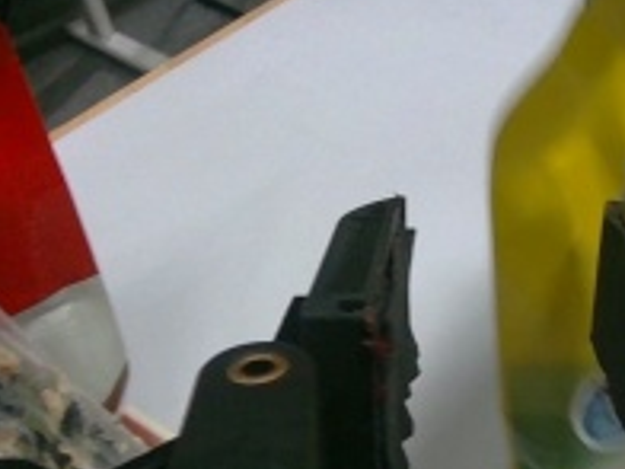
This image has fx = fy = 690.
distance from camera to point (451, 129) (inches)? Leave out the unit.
16.1
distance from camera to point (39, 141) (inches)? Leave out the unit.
6.9
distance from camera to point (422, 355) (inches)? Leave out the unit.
11.8
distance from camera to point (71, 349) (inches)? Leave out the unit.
8.3
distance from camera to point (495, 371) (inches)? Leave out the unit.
11.3
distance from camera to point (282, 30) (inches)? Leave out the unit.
20.8
